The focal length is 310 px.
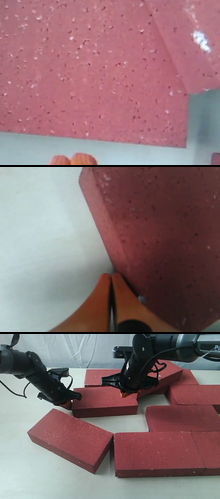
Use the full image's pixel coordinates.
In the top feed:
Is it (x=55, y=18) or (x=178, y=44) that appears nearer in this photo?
(x=178, y=44)

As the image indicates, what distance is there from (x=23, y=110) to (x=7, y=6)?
0.066 meters

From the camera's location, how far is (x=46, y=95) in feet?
0.616

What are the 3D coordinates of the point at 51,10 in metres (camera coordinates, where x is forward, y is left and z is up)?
(0.191, 0.036, 0.044)

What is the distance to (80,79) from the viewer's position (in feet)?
0.620

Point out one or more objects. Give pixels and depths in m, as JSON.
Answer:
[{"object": "flat brick", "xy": [31, 52], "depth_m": 0.189}]

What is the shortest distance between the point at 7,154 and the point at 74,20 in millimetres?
117

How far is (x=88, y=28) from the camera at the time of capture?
19.2 centimetres

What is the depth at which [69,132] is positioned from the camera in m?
0.186

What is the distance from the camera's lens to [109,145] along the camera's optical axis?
23.6 centimetres

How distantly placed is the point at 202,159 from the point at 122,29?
0.383 ft

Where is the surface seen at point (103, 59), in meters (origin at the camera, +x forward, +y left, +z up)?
(0.190, 0.004, 0.014)

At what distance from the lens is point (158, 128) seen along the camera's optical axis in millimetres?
188

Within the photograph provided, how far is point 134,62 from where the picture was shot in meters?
0.191

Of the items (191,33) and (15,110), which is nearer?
(191,33)

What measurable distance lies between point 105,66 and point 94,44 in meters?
0.015

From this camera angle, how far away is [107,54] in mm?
191
